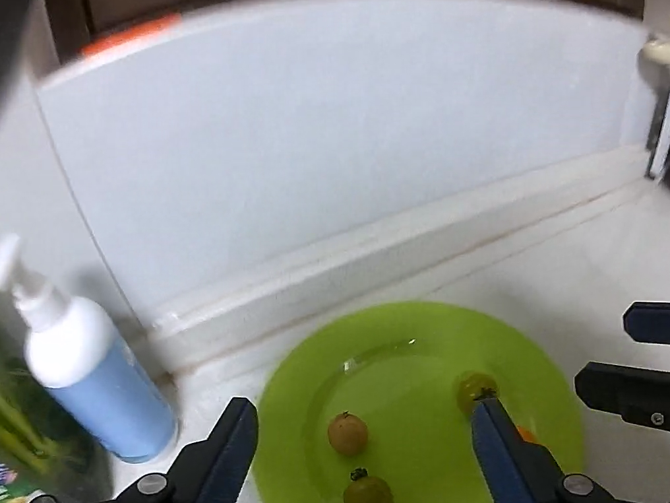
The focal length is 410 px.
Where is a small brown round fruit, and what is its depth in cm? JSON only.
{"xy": [349, 435], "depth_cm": 24.3}
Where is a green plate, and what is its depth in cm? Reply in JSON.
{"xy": [393, 364], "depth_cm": 30.3}
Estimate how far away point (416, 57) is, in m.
0.262
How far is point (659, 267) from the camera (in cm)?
37.2
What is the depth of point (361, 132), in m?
0.284
